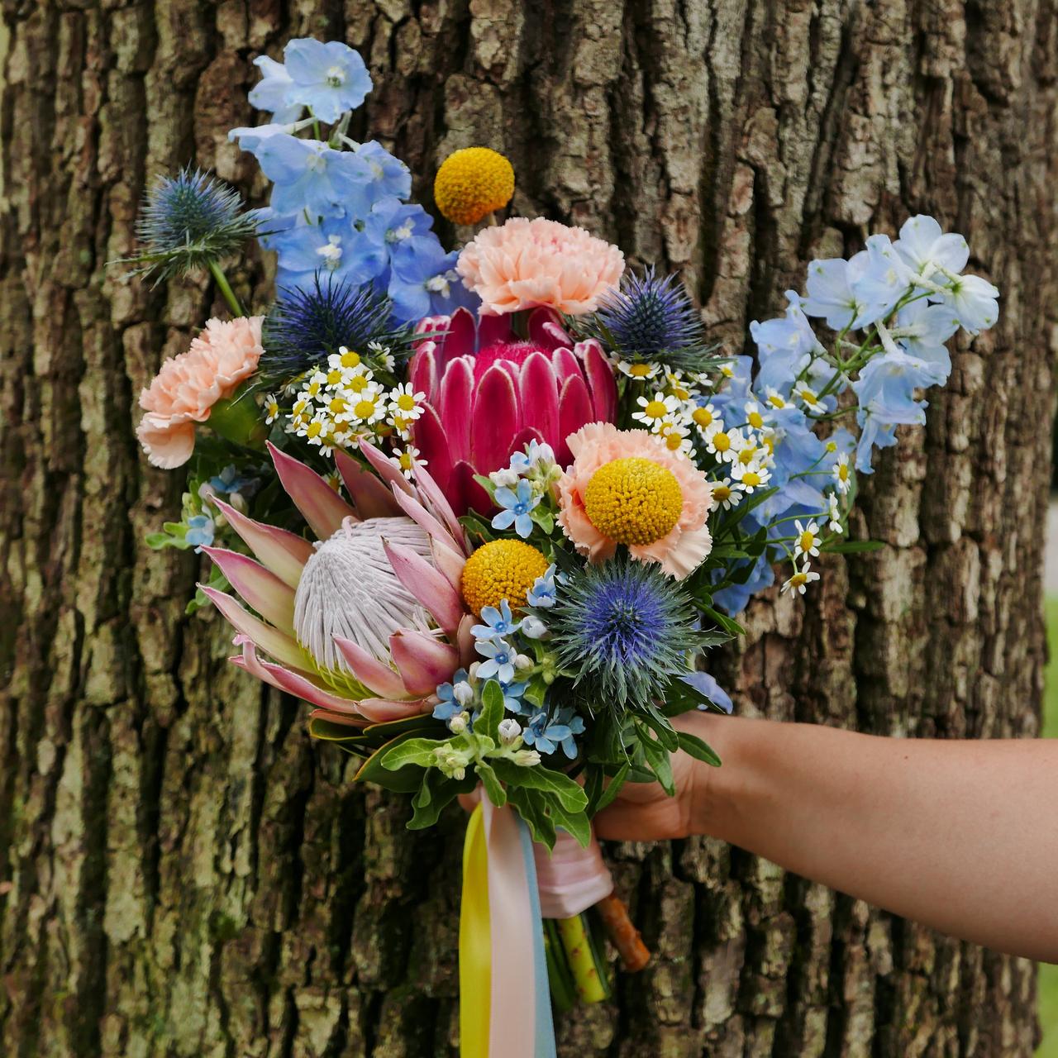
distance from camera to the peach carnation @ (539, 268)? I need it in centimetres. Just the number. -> 57.0
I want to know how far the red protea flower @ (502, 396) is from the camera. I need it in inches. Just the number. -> 21.5
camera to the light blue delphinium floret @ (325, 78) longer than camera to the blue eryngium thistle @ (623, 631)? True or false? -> true
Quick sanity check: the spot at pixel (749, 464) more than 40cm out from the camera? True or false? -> true
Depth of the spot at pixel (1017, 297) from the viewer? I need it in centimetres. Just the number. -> 77.1
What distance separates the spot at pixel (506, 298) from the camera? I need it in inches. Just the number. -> 22.6
